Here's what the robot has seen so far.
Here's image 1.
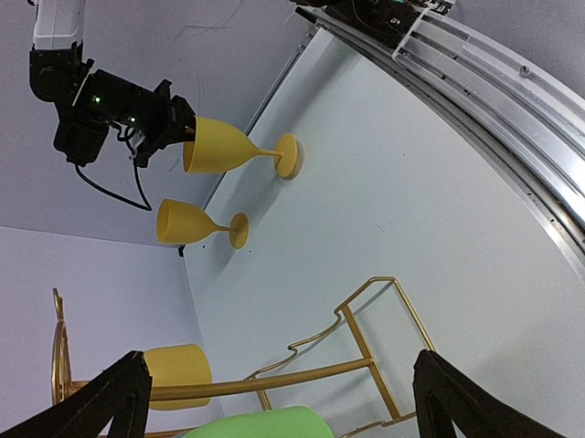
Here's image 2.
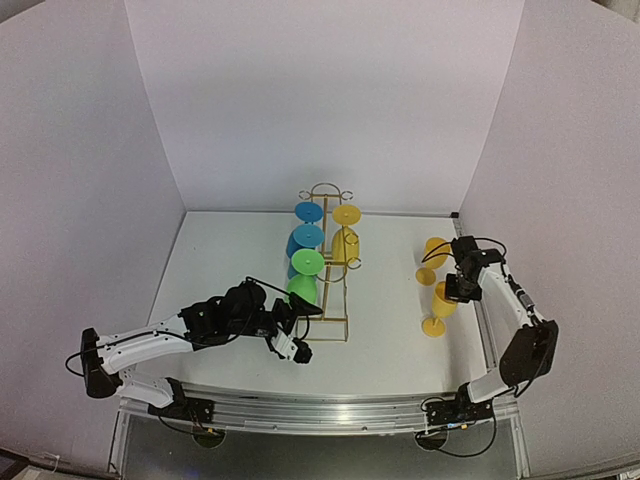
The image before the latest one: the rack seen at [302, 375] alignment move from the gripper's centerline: Right by 15 mm; down by 141 mm
